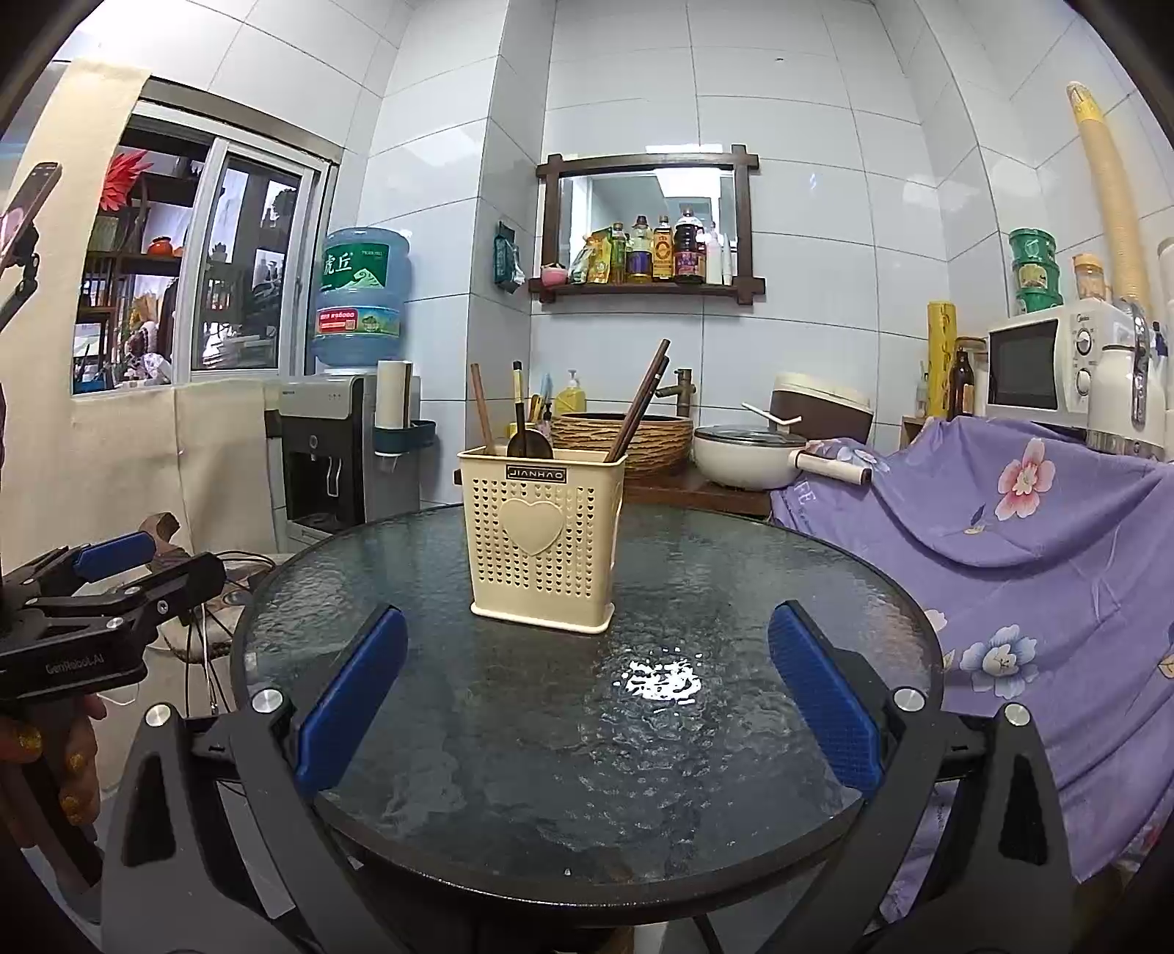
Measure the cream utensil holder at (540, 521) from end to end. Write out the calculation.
Physical size ≈ 13.5 cm
Opposite edges: (466, 532), (615, 544)
Size in the image = √((615 − 466)² + (544 − 532)²) = 149 px
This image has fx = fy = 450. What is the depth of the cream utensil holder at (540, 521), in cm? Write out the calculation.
Distance from the camera = focal length × physical size ÷ size in the image = 450 × 13.5 ÷ 149 = 40.8 cm
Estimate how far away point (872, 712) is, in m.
0.070
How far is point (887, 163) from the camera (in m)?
1.039
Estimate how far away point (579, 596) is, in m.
0.390
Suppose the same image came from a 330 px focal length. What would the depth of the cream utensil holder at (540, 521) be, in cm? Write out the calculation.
Distance from the camera = focal length × physical size ÷ size in the image = 330 × 13.5 ÷ 149 = 29.9 cm
